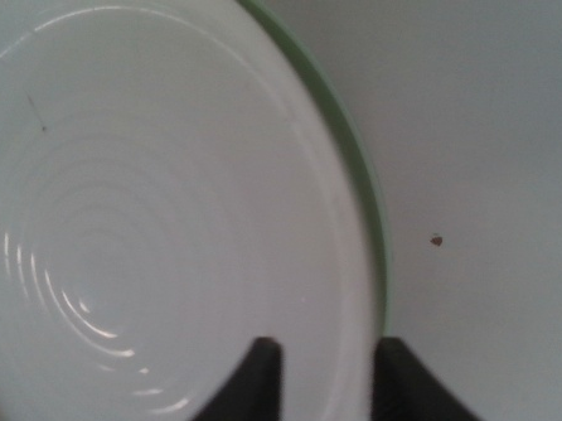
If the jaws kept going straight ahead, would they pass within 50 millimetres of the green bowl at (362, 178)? yep
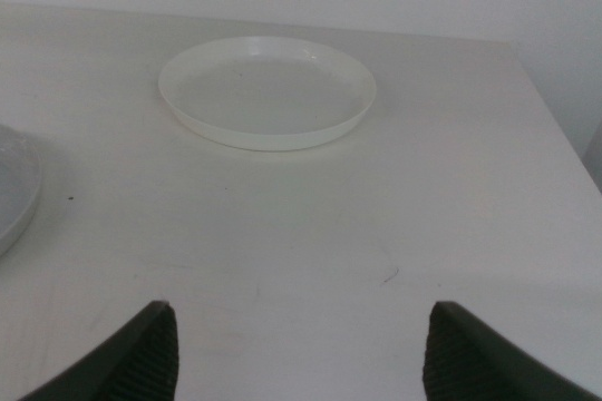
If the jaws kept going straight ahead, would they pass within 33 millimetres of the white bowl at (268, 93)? yep
